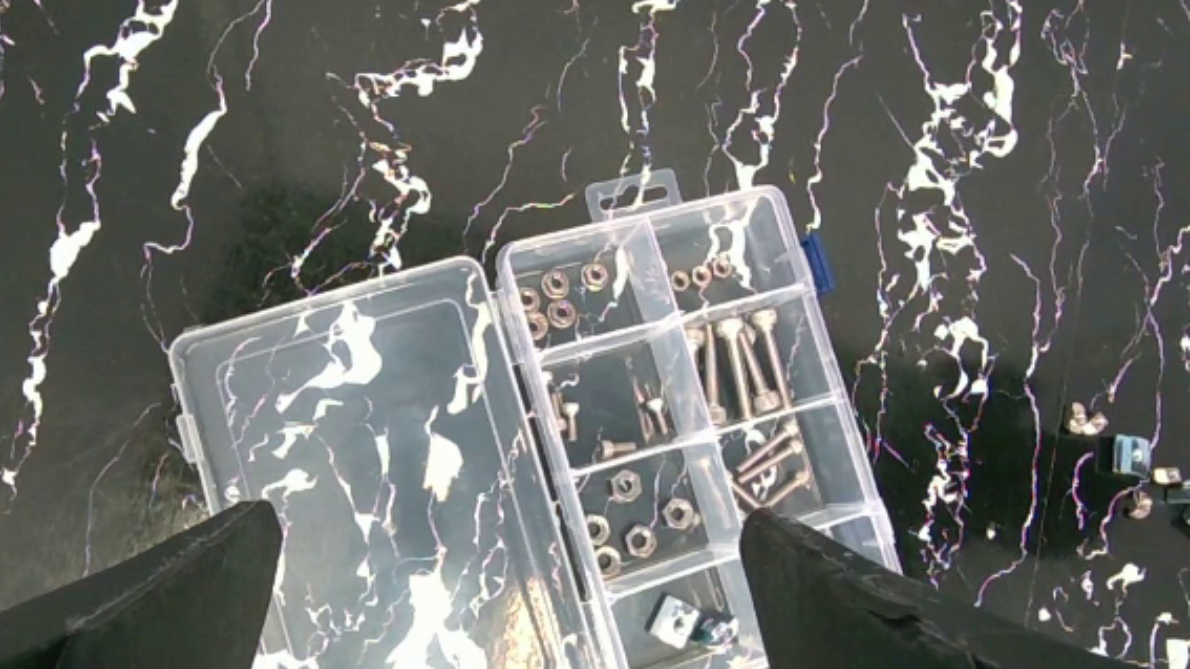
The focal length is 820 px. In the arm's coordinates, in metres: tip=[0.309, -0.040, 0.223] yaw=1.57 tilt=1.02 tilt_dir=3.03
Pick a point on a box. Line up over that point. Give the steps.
Box: pixel (456, 617)
Where the gripper would land: (427, 535)
Offset right in the picture ≈ 0.014 m
Offset up in the picture ≈ -0.036 m
Picture right, in the arm's axes = (cos(yaw), sin(yaw)) = (cos(1.57), sin(1.57)) = (0.001, 1.000)
Picture up, in the arm's axes = (-sin(yaw), cos(yaw)) = (-1.000, 0.001)
Move = offset right × picture right + offset up × picture up = 0.014 × (0.001, 1.000) + (-0.036) × (-1.000, 0.001) = (0.036, 0.014) m
Goal = tip + move = (0.309, -0.040) + (0.036, 0.014) = (0.345, -0.026) m
Distance to move = √(0.036² + 0.014²) = 0.039 m
Lined up already (within 0.02 m)? 0.039 ≥ 0.02, so no
